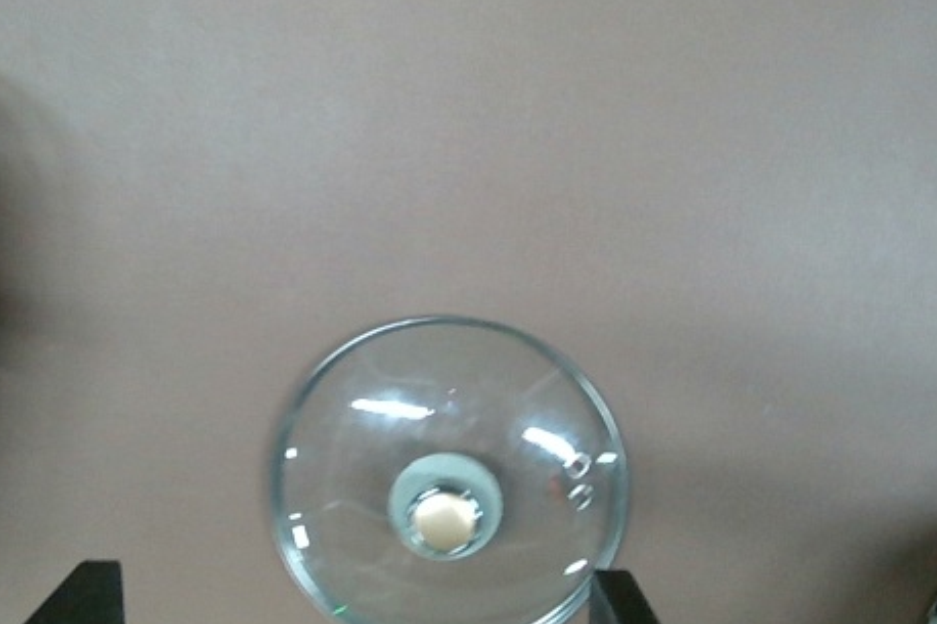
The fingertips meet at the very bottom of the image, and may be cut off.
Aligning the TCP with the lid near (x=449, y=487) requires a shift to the right.
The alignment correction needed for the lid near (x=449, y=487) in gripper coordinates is 0.035 m to the right and 0.074 m down.
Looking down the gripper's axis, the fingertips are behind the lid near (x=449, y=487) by 0.318 m.
